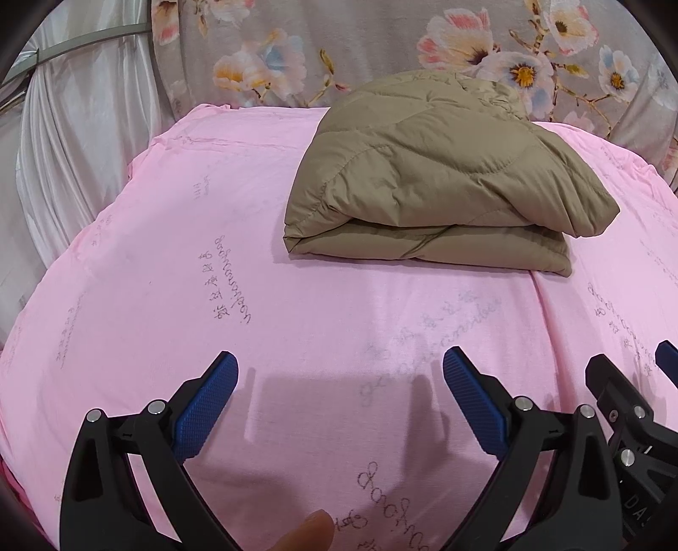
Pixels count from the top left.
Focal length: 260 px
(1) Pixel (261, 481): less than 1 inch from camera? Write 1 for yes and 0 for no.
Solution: 0
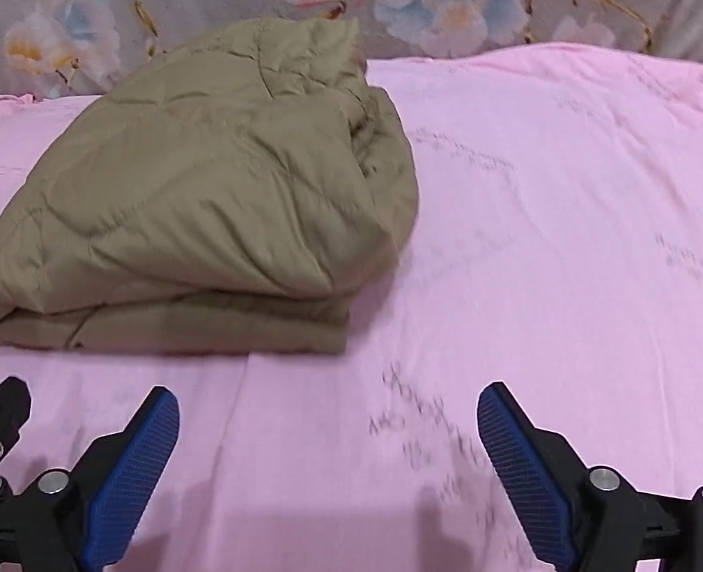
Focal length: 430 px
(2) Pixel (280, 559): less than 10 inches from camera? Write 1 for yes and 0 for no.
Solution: 1
